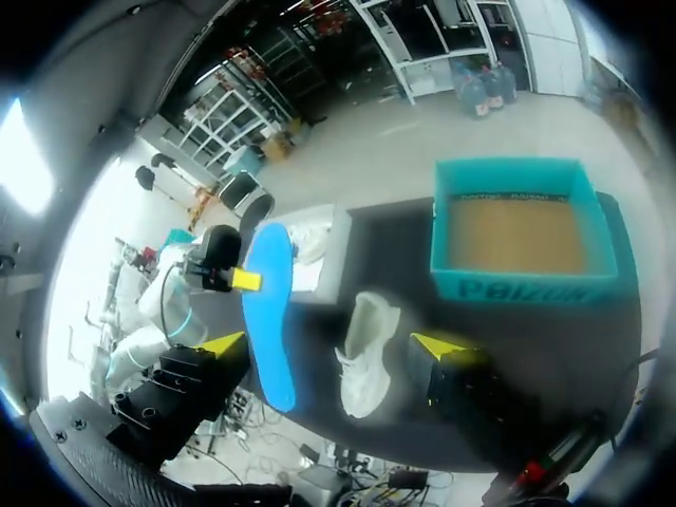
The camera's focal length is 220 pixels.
<question>For pixel (322, 193) and pixel (169, 161), which is farther from the camera?</question>
<answer>Pixel (169, 161).</answer>
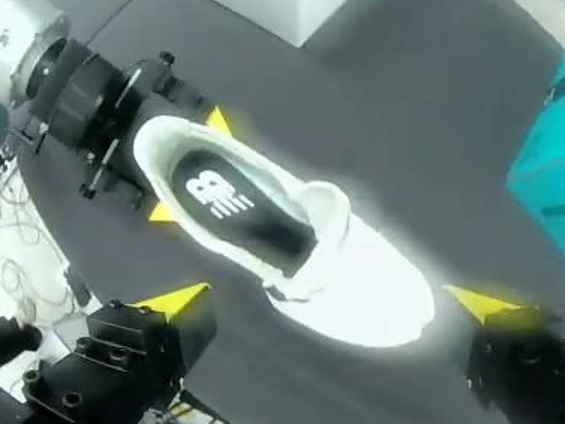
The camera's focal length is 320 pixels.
<question>For pixel (203, 123) and pixel (526, 53), which is farther from the camera?</question>
<answer>Pixel (526, 53).</answer>
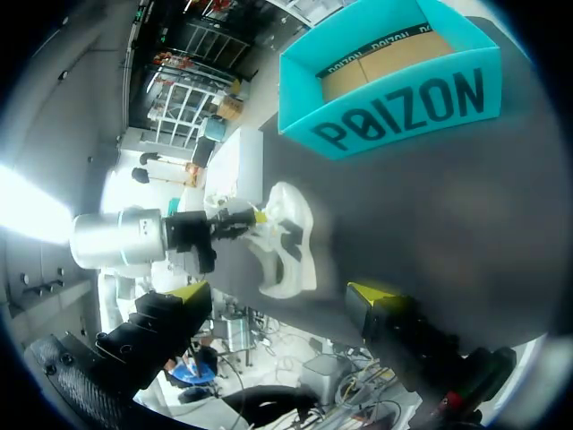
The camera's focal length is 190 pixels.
<question>For pixel (265, 346) and pixel (143, 190), which is farther from the camera?</question>
<answer>Pixel (143, 190).</answer>
